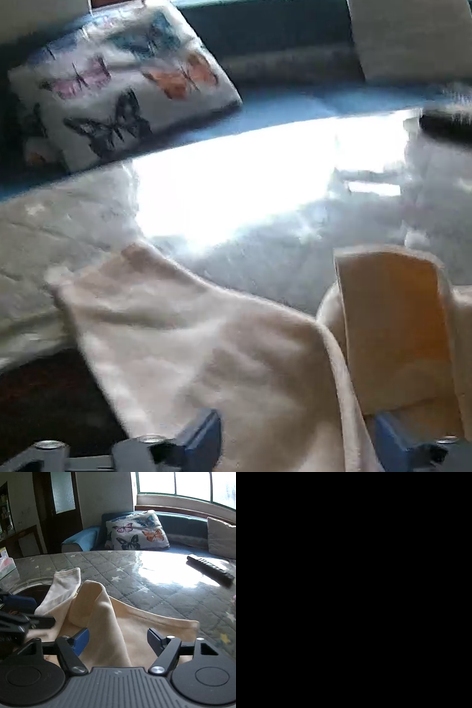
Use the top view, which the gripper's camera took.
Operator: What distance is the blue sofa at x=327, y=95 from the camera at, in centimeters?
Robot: Roughly 156.1 centimeters
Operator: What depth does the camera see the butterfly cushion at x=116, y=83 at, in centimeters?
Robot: Roughly 131.6 centimeters
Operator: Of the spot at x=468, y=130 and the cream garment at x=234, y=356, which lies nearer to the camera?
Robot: The cream garment at x=234, y=356
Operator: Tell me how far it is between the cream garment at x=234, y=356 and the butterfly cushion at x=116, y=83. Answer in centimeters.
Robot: Roughly 127.2 centimeters
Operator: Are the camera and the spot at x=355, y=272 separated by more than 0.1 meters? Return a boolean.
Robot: True
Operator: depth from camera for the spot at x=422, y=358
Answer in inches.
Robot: Roughly 7.6 inches
